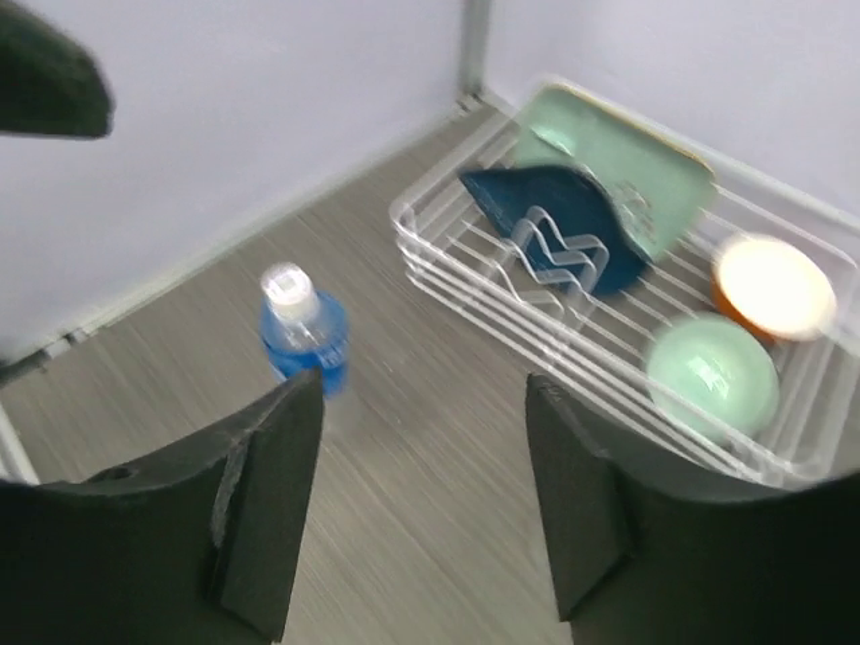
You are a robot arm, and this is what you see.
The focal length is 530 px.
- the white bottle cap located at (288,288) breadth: 1.2 inches.
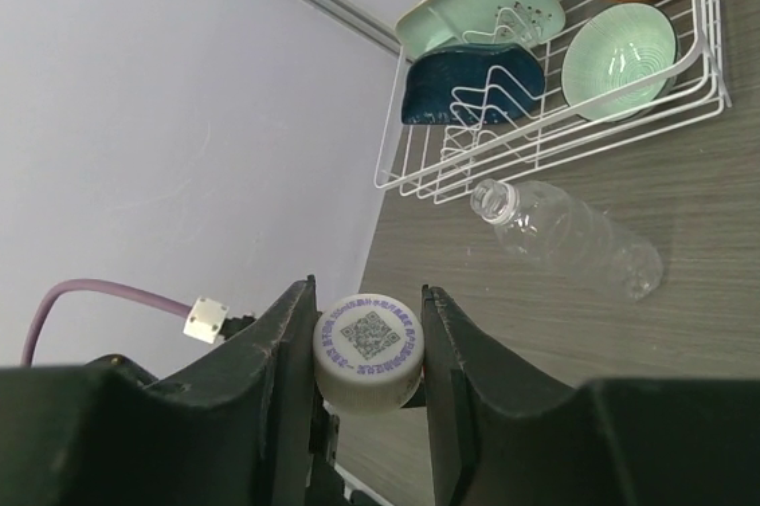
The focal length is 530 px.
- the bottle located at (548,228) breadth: 2.3 inches.
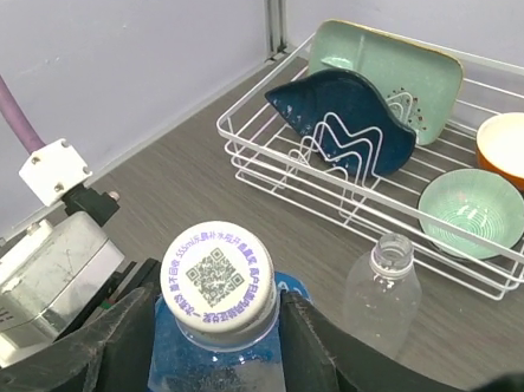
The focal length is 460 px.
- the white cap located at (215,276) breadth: 1.1 inches.
